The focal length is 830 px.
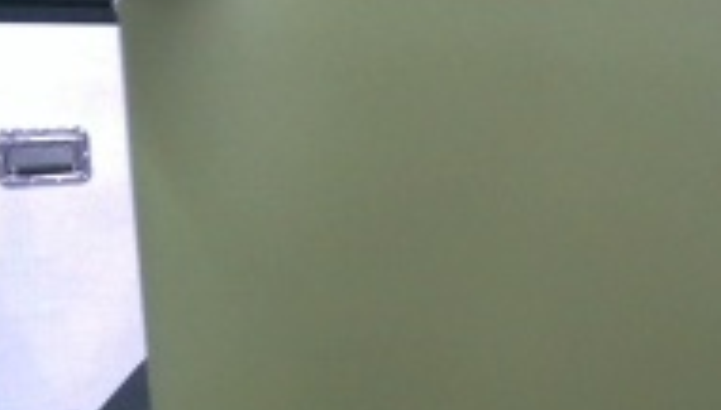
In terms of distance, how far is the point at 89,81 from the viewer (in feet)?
5.320

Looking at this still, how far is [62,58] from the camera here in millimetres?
1597

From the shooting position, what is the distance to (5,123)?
1.563m

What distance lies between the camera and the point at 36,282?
1622 mm

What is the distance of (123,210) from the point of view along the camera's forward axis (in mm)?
1668

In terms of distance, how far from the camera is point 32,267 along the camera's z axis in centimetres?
161.5

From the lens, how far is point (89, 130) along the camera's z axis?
1627 mm
